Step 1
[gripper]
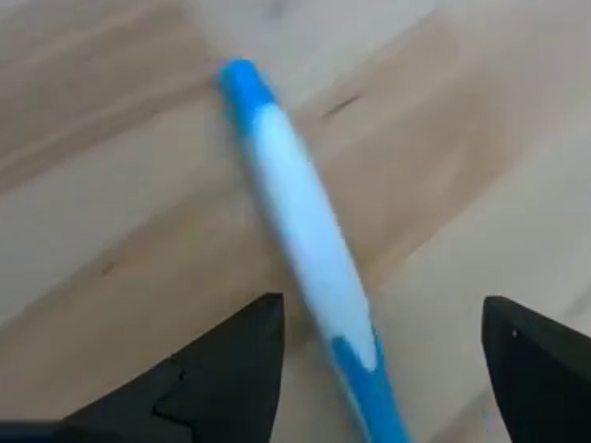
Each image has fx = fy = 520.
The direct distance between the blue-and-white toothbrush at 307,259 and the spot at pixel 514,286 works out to 6.2 centimetres.
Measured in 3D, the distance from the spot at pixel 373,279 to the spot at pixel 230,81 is 5.6 centimetres.
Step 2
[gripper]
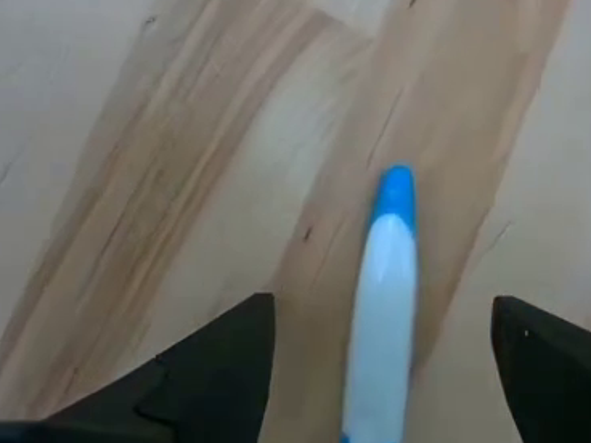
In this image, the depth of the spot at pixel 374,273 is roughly 11.4 centimetres.
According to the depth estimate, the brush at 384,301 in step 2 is 11.4 centimetres from the camera.
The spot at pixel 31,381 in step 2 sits 10.3 centimetres from the camera.
